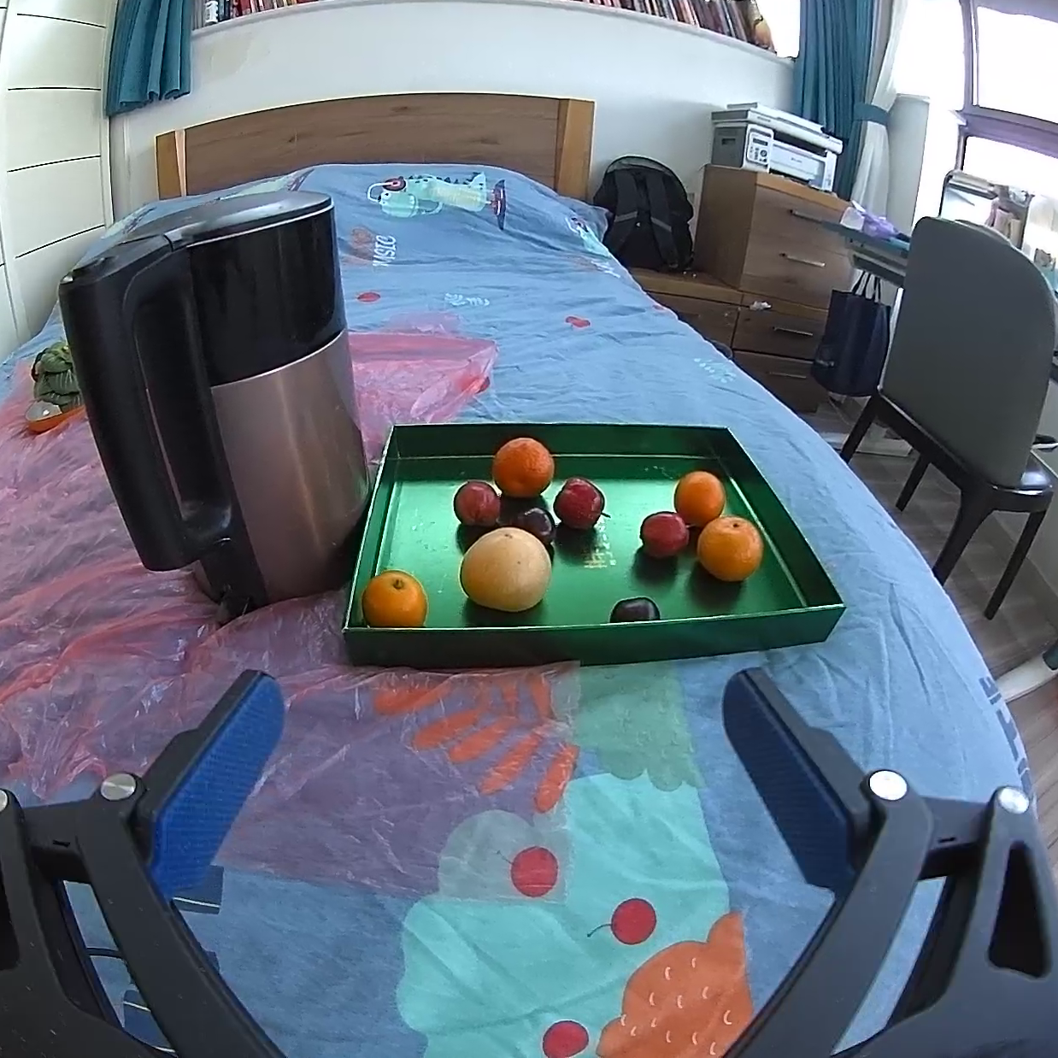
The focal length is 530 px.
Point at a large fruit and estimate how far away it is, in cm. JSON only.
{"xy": [506, 569], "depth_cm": 29.3}
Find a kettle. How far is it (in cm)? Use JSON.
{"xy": [207, 331], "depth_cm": 20.1}
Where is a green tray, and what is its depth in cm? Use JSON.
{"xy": [672, 450], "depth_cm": 44.7}
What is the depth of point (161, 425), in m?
0.210
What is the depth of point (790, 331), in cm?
154.1
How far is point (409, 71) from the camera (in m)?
1.255
